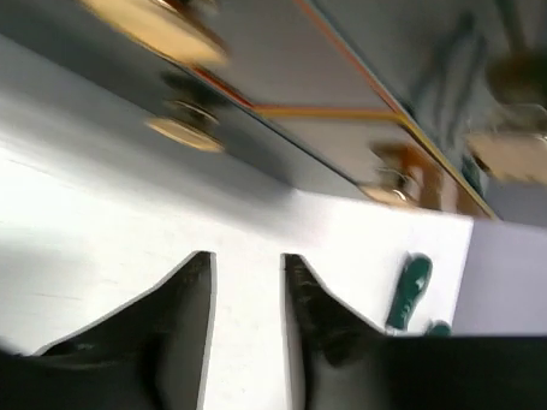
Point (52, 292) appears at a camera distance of 23.6 cm.
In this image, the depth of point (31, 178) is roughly 22.1 cm.
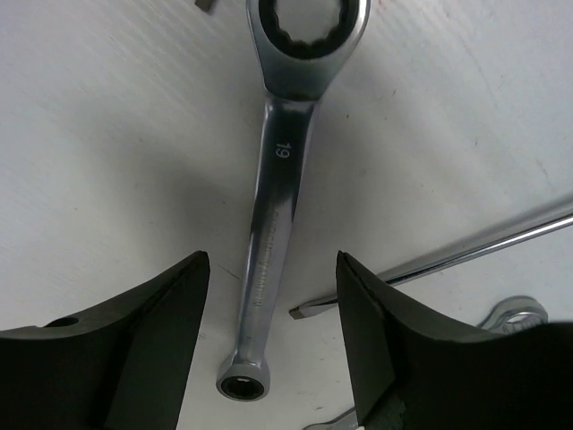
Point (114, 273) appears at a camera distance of 17.9 cm.
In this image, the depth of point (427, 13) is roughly 10.8 cm.
